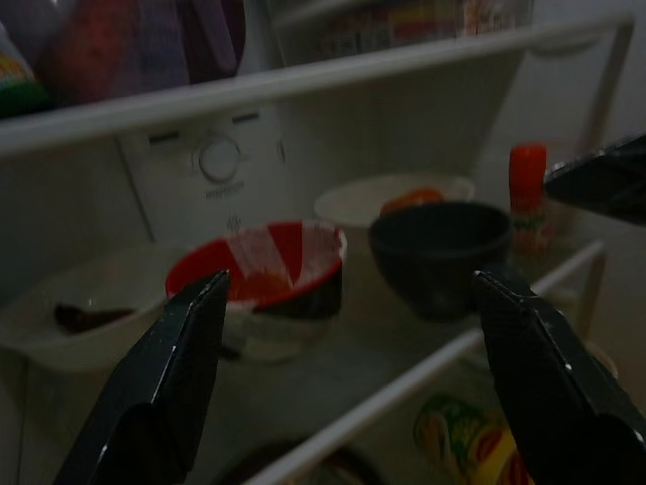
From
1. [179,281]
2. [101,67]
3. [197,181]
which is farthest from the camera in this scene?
[197,181]

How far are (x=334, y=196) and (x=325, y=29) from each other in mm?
172

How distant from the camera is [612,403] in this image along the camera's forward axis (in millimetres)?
64

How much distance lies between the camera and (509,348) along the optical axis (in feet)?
0.28

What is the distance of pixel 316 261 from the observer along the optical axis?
31.8cm

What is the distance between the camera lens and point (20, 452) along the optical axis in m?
0.24

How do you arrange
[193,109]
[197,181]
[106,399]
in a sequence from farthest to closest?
[197,181] > [193,109] > [106,399]

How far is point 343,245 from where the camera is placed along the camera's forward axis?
0.27 metres

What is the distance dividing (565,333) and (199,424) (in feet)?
0.23

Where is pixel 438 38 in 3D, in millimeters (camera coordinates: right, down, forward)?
(83, -147, 304)

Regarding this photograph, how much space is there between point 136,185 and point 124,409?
38.5 cm

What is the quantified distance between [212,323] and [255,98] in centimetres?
9.1

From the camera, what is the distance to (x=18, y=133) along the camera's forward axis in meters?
0.11

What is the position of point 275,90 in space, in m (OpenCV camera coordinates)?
(-0.019, -0.054, 0.152)

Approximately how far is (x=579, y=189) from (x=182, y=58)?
7.92 inches

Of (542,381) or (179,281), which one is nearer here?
(542,381)

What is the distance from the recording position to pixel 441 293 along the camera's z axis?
0.856 ft

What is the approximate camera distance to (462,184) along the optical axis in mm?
429

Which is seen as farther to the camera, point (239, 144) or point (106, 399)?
point (239, 144)

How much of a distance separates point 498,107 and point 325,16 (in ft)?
0.60

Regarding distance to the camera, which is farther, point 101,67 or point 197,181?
point 197,181

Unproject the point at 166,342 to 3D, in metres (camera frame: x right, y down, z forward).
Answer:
(-0.029, 0.019, 0.075)

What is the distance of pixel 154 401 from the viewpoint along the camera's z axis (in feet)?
0.21
